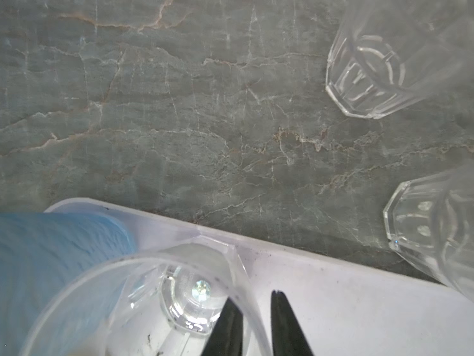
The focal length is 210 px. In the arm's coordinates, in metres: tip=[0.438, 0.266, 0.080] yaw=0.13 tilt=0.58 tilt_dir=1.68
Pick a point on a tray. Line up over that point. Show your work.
Tray: at (380, 322)
Spot straight below the gripper: (256, 265)
Offset right in the picture ≈ 0.092 m
Offset up in the picture ≈ -0.037 m
Picture right, in the arm's axes = (cos(yaw), sin(yaw)) = (cos(0.13), sin(0.13)) = (0.992, 0.130)
Picture up, in the arm's axes = (-sin(yaw), cos(yaw)) = (-0.130, 0.992)
Move = offset right · picture right + offset up · picture up = 0.092 · (0.992, 0.130) + (-0.037) · (-0.130, 0.992) = (0.096, -0.025) m
New position = tip + move = (0.438, 0.266) + (0.096, -0.025) = (0.534, 0.241) m
Distance to move = √(0.096² + (-0.025)²) = 0.099 m
Lined up before moving (within 0.02 m)? 0.099 ≥ 0.02, so no
